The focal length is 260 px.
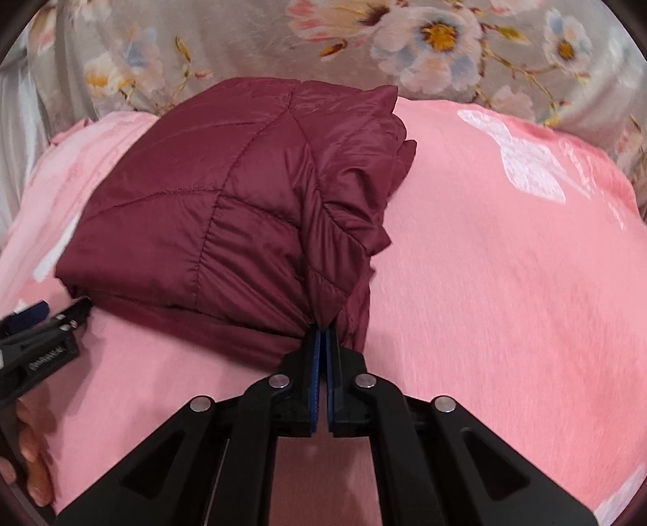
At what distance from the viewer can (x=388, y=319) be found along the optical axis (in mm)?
134

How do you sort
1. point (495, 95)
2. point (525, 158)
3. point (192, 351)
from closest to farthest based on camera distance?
point (192, 351)
point (525, 158)
point (495, 95)

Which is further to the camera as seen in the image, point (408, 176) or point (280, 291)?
point (408, 176)

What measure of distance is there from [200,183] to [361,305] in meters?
0.10

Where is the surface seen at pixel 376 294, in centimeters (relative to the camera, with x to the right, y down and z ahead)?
(3.0, 1.8, 14.6)

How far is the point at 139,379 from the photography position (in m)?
0.11

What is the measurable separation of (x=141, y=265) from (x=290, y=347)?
0.264ft

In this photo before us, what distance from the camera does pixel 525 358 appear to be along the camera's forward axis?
0.11 m

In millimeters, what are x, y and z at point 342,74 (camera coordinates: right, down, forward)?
(35, -349, 378)

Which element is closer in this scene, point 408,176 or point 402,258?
point 402,258

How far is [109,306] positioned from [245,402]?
0.506 feet

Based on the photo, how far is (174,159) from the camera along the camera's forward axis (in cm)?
11.8

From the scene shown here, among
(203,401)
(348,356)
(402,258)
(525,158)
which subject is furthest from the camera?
(525,158)

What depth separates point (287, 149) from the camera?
11.5cm

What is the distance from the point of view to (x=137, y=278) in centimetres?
9.8

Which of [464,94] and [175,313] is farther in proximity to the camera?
[464,94]

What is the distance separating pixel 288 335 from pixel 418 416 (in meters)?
0.06

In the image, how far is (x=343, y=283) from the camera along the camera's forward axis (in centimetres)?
10.5

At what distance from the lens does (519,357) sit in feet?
0.36

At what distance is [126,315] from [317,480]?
15.6 cm

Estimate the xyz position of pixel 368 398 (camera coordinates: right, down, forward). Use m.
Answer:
(0.014, 0.041, 0.069)

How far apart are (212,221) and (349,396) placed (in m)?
0.09

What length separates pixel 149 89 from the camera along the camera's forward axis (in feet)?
1.23
